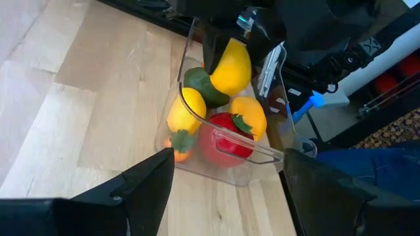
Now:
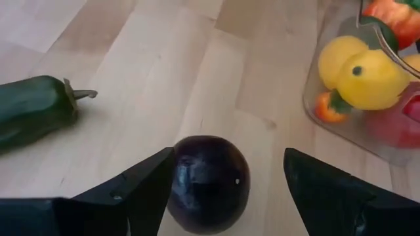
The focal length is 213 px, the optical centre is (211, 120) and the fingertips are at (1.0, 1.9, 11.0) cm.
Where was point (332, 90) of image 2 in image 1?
[176, 132]
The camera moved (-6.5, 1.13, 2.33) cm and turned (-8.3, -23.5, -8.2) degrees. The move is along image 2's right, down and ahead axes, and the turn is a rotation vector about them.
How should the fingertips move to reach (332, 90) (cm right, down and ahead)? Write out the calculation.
Match in image 1: (176, 132)
Lens distortion: small
With the camera's turn undone = (176, 132) rotated by (8.3, 23.5, 8.2) degrees = (266, 102)
Shift in x = 266 - 332 = -66 px
Pixels from centre = 266 - 211 = 55 px
Depth = (focal length × move right - pixels from centre × move ahead) / shift = (213 × (-6.5) - 55 × 2.33) / (-66) = (-1384.5 - 128.15) / (-66) = -1512.65 / (-66) = 22.9 cm
Right of the camera = (x - centre x) × depth / focal length = (332 - 211) × 22.9 / 213 = 13.0 cm
Down from the camera = (y - centre y) × depth / focal length = (90 - 120) × 22.9 / 213 = -3.2 cm
Offset = (right, down, depth) - fingertips = (13.0, -3.2, 22.9) - (1.0, 1.9, 11.0) = (12.0, -5.1, 11.9) cm
Between the fingers? no
